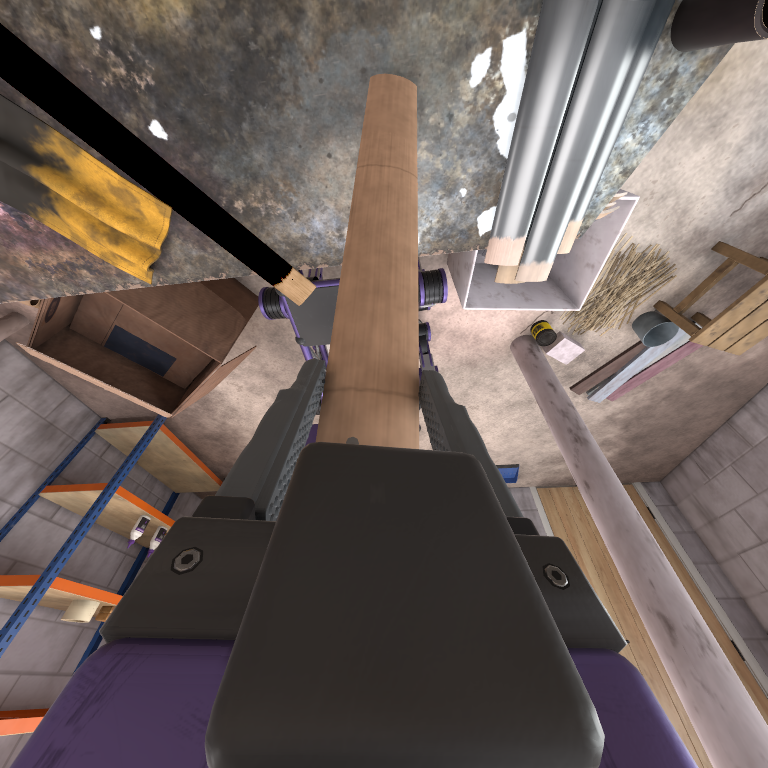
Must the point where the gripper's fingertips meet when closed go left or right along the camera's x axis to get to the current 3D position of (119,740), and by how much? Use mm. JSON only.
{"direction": "left", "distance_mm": 23}

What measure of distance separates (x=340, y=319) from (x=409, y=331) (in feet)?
0.143

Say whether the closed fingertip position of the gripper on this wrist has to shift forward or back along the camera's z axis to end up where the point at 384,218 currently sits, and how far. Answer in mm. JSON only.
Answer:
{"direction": "forward", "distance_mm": 53}

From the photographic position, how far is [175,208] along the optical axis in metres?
0.443

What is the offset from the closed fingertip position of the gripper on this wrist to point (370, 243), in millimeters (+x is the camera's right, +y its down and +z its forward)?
(-3, -97, 41)

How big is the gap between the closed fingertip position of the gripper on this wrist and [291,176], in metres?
0.403

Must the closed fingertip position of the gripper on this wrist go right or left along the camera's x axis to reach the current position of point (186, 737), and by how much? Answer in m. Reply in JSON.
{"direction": "left", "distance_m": 0.016}

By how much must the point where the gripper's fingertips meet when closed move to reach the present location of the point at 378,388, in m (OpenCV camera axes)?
(0.003, 0.006, -0.008)

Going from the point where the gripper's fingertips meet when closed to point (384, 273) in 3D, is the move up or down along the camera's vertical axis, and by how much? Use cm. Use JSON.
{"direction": "up", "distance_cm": 7.1}

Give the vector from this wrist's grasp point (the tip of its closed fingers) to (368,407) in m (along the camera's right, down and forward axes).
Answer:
(-0.002, 0.016, -0.013)

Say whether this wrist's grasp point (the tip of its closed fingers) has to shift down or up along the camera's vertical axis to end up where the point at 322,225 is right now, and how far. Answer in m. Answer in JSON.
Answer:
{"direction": "up", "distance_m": 0.246}

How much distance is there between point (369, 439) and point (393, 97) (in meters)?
0.364

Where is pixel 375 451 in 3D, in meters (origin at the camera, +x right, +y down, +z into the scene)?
(-0.001, 0.011, 0.049)

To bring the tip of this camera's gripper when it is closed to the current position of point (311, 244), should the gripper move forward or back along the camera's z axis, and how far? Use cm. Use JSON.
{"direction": "forward", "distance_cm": 31.3}

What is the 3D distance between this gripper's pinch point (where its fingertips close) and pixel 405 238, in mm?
118

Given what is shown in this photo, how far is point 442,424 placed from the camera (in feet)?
0.388

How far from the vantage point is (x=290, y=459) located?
9.6cm

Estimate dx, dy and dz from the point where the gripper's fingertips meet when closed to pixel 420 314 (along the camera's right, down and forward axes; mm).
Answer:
(178, -324, 1215)

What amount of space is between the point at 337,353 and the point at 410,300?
0.063m

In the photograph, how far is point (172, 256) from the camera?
49.8 centimetres
